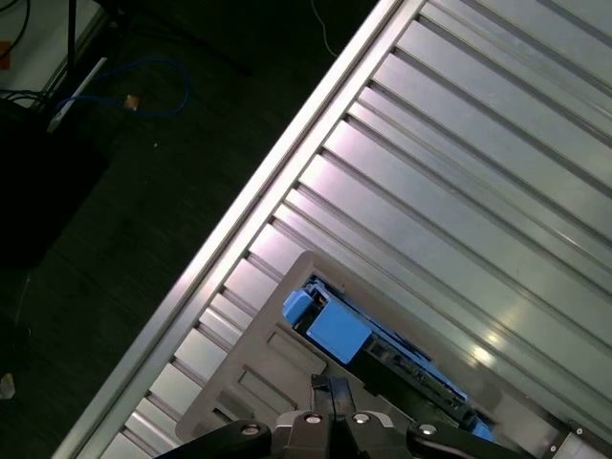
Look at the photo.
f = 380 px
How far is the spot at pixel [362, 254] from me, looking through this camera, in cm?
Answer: I'd say 34.8 cm.
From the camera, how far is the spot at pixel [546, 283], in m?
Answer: Close to 0.339 m.
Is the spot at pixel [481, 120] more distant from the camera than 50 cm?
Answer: No.
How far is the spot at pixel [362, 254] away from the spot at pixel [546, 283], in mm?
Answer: That's roughly 168 mm.
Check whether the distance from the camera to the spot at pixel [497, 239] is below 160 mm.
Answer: No.
